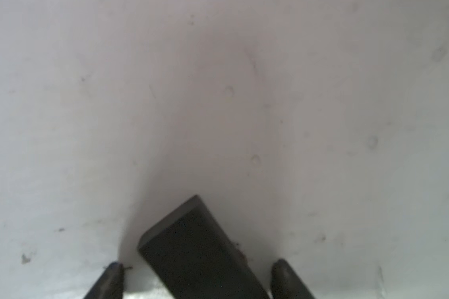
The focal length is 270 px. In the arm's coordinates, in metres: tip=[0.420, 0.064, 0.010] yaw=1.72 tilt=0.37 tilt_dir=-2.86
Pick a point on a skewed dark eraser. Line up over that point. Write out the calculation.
Skewed dark eraser: pixel (202, 278)
Where the gripper would land: (199, 275)
Gap right in the picture: about 0.002 m
Gap up in the picture: about 0.005 m
Picture right, in the arm's axes = (cos(yaw), sin(yaw)) = (cos(1.72), sin(1.72)) = (-0.149, 0.989)
Picture up, in the arm's axes = (-sin(yaw), cos(yaw)) = (-0.989, -0.149)
Move = gap right * picture right + gap up * picture up = 0.002 * (-0.149, 0.989) + 0.005 * (-0.989, -0.149) = (-0.005, 0.001) m
Goal = tip + move = (0.420, 0.064) + (-0.005, 0.001) = (0.415, 0.065) m
Distance to move = sqrt((-0.005)^2 + 0.001^2) = 0.005 m
Lined up already (within 0.02 m)? 0.005 < 0.02, so yes
